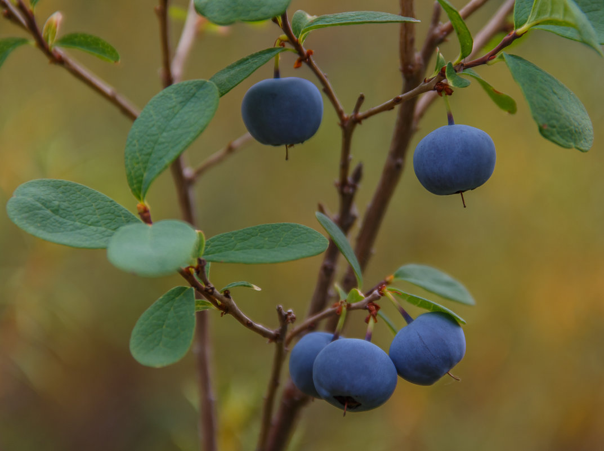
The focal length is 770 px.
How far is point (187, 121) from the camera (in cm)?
8.6
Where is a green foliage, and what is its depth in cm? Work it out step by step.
Position in the image: (66, 212)
Edges: (8, 201), (139, 222)
Size in pixels = √((139 − 8)² + (222 − 201)²) = 133 px
Actual size ≈ 1.5 cm
Distance from the camera = focal length × actual size ÷ size in pixels = 770 × 1.5 ÷ 133 = 8.7 cm
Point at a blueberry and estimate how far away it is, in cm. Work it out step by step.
Position in the image: (282, 110)
Edges: (241, 115), (322, 107)
Size in pixels = √((322 − 241)² + (115 − 107)²) = 81 px
Actual size ≈ 1.0 cm
Distance from the camera = focal length × actual size ÷ size in pixels = 770 × 1.0 ÷ 81 = 9.5 cm
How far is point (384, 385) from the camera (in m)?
0.093
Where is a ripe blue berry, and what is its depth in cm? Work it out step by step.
Position in the image: (354, 375)
Edges: (313, 365), (396, 385)
Size in pixels = √((396 − 313)² + (385 − 365)²) = 85 px
Actual size ≈ 1.0 cm
Distance from the camera = focal length × actual size ÷ size in pixels = 770 × 1.0 ÷ 85 = 9.1 cm
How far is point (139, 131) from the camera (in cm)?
8.8
